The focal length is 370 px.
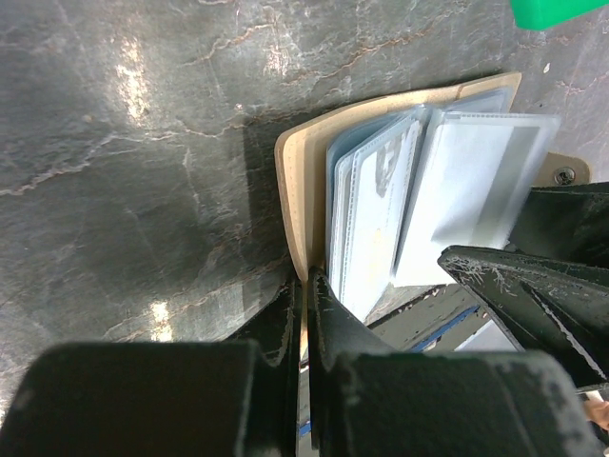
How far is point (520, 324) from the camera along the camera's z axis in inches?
6.88

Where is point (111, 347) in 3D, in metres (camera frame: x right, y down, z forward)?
(-0.018, 0.011, 0.034)

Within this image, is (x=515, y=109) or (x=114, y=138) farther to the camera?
(x=515, y=109)

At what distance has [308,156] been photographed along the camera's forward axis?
11.3 centimetres

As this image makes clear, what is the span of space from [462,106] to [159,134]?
12.9 cm

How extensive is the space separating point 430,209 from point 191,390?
15.7cm

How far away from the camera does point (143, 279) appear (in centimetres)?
11.0

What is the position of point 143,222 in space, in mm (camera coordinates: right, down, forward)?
(-46, -2, 101)

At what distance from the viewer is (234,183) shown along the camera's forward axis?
0.115 metres

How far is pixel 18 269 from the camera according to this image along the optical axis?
0.087m

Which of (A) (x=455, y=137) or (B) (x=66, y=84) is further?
(A) (x=455, y=137)

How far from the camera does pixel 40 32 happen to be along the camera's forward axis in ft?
0.229

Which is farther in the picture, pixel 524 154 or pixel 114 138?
pixel 524 154

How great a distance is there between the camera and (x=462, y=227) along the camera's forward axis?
0.602 ft

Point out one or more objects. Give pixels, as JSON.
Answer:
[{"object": "clear pockets", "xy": [381, 210]}]

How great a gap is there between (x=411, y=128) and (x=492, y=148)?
1.66 inches

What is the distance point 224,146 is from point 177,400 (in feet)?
0.282

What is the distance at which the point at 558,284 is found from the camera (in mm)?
151
